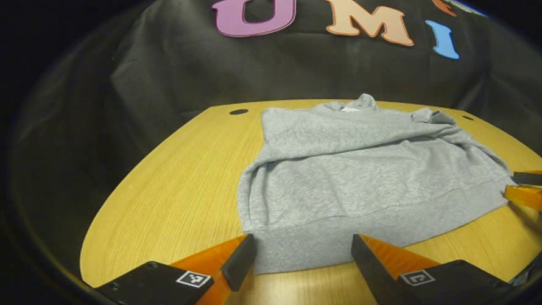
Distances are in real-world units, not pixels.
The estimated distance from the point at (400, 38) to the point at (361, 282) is 816 mm.
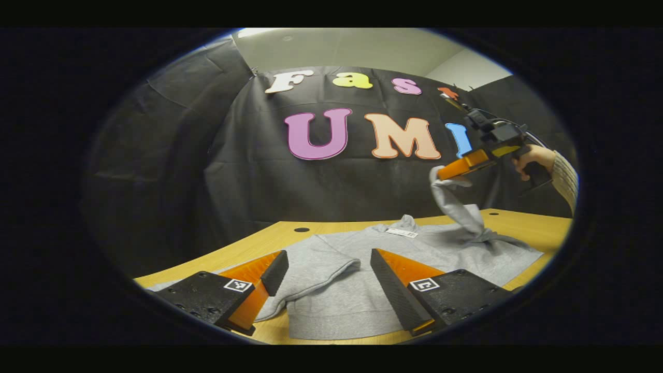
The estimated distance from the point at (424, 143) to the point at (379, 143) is 236 mm.
